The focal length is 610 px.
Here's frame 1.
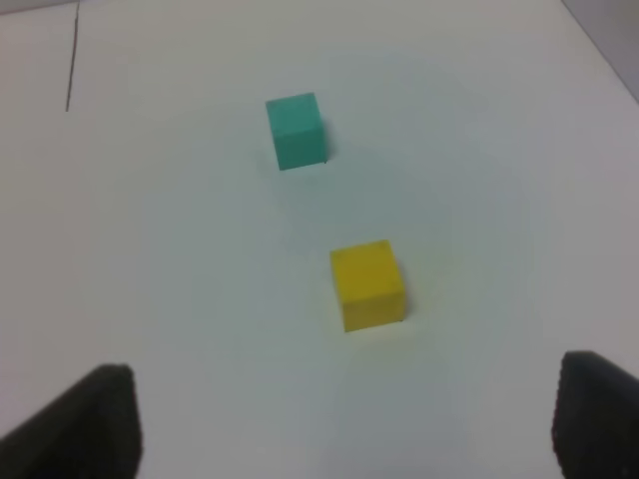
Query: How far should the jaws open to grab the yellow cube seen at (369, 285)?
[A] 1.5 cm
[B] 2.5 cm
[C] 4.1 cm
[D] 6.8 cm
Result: C
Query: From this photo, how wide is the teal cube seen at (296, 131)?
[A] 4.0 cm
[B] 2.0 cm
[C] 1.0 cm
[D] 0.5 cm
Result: A
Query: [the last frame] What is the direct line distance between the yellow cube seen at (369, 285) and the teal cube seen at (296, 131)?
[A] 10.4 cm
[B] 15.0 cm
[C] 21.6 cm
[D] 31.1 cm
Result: B
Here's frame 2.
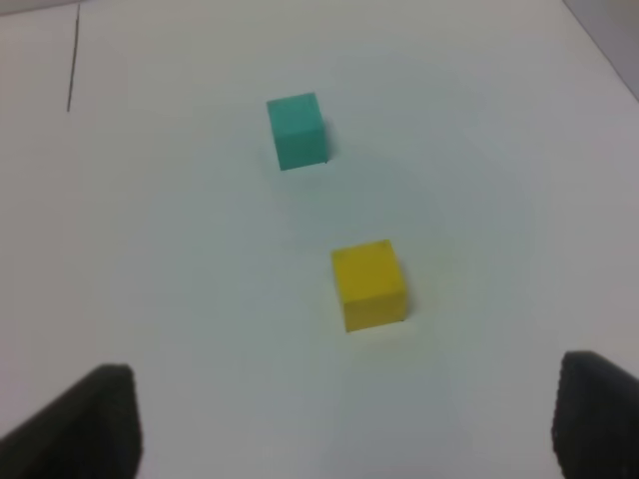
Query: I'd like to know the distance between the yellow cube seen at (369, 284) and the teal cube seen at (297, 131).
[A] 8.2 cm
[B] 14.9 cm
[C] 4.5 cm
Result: B
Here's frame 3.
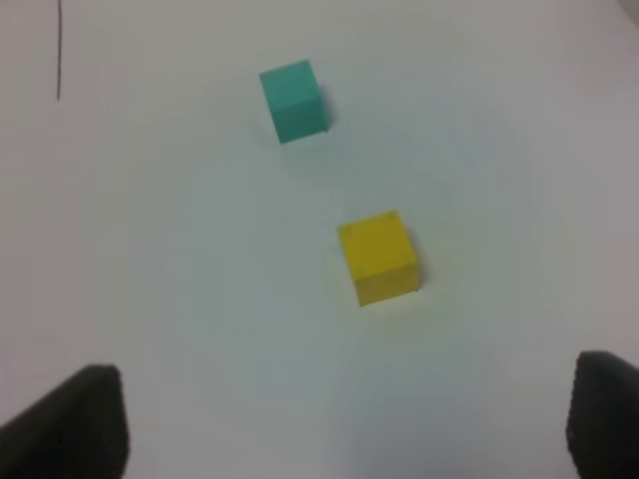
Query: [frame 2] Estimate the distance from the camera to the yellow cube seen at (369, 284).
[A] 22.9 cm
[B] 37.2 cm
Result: B
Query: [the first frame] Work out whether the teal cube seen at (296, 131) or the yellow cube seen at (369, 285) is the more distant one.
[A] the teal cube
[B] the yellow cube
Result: A
